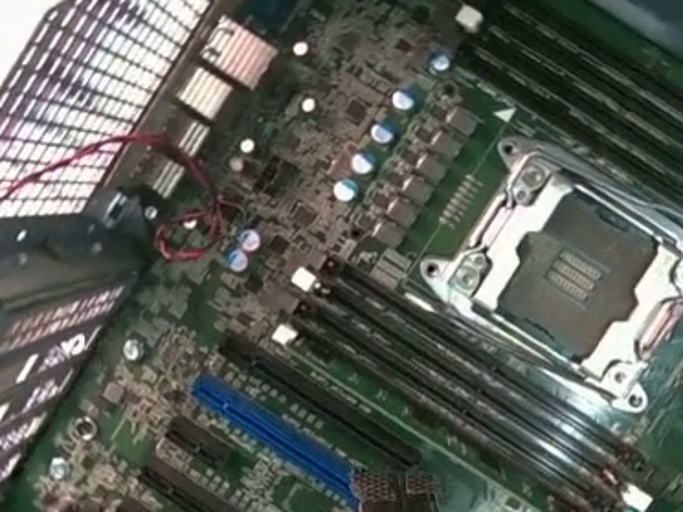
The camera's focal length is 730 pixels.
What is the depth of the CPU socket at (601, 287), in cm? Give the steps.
Real size ~ 8.5 cm
Endpoints: (481, 216), (670, 329)
Size in the image = sqrt((670 - 481)**2 + (329 - 216)**2) = 220 px
Distance = focal length * real size / size in the image = 730 * 8.5 / 220 = 28.2 cm
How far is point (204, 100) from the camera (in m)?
0.261
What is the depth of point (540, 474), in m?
0.285
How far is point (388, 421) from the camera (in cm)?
28.8
